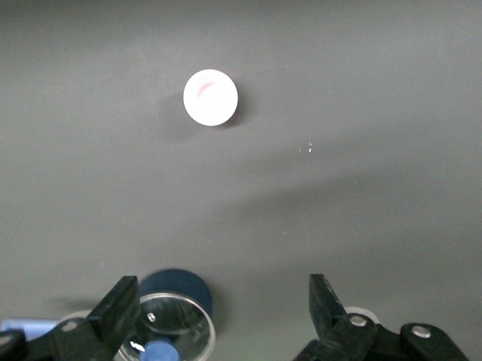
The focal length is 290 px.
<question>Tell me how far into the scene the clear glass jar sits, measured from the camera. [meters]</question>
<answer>about 0.533 meters</answer>
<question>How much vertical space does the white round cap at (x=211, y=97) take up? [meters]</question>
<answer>about 0.078 meters</answer>
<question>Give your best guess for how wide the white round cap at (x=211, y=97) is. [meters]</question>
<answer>about 0.077 meters</answer>
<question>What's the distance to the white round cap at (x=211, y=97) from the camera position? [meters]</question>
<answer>about 0.490 meters</answer>
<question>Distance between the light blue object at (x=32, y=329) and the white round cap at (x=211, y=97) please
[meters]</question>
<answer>about 0.480 meters</answer>
